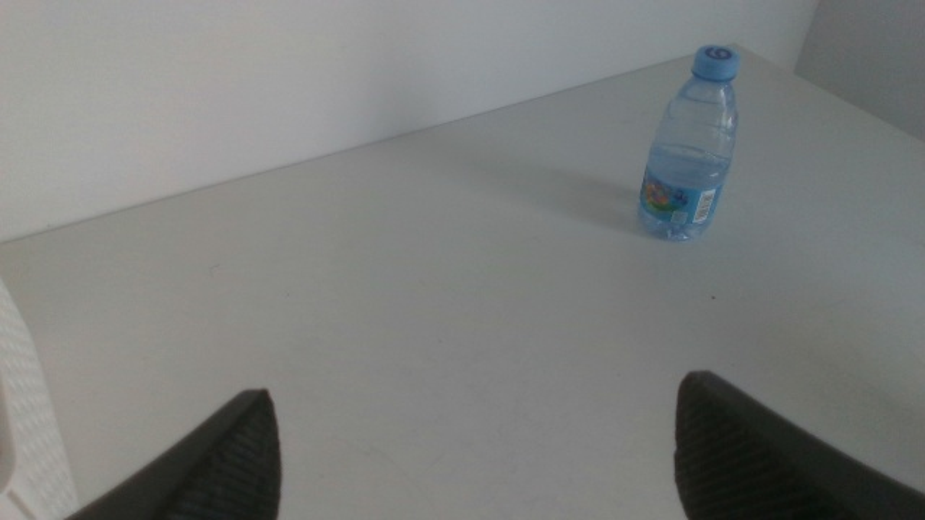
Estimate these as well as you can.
> Along the gripper's pointing direction, would the cap lie beyond a 0.3 m advance?
[1] No
[2] Yes
[2] Yes
> Which way should you move, and how far in each direction, so you point directly at the cap?
[1] 0.179 m to the right / 0.031 m up
[2] 0.179 m to the left / 0.031 m up
[3] 0.179 m to the right / 0.031 m down
[4] 0.179 m to the left / 0.031 m down
[1] 0.179 m to the right / 0.031 m up
